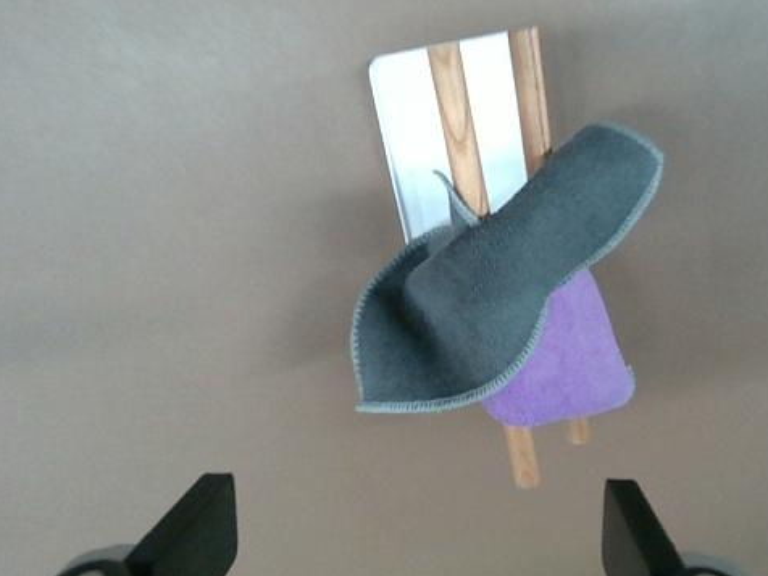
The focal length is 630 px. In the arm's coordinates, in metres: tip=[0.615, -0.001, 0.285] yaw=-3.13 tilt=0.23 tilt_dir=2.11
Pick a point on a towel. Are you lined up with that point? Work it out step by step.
Towel: at (497, 279)
Spot straight below the gripper: (399, 274)
Gap right in the picture: about 0.045 m
Gap up in the picture: about 0.019 m
Picture right, in the arm's axes = (cos(yaw), sin(yaw)) = (cos(-3.13), sin(-3.13)) = (-1.000, -0.012)
Picture up, in the arm's axes = (-sin(yaw), cos(yaw)) = (0.012, -1.000)
Move = gap right * picture right + gap up * picture up = 0.045 * (-1.000, -0.012) + 0.019 * (0.012, -1.000) = (-0.045, -0.020) m
Goal = tip + move = (0.615, -0.001) + (-0.045, -0.020) = (0.570, -0.021) m
Distance to move = sqrt((-0.045)^2 + (-0.020)^2) = 0.049 m
Lined up (within 0.02 m)? 0.049 >= 0.02, so no
